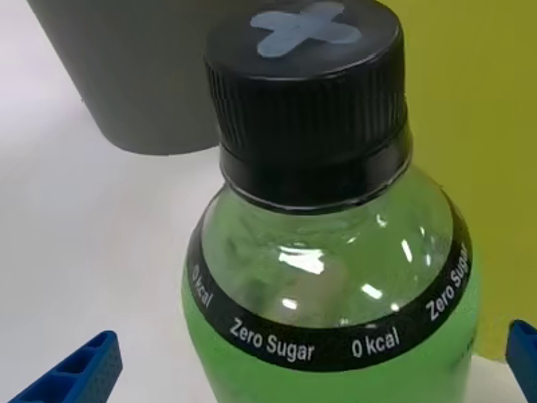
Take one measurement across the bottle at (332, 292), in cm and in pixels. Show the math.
Actual span ≈ 5.6 cm
Endpoints: (192, 339), (470, 248)
Span in pixels = √((470 − 192)² + (339 − 248)²) = 293 px
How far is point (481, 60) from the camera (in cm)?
14.7
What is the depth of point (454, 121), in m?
0.169
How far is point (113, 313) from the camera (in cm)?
29.6
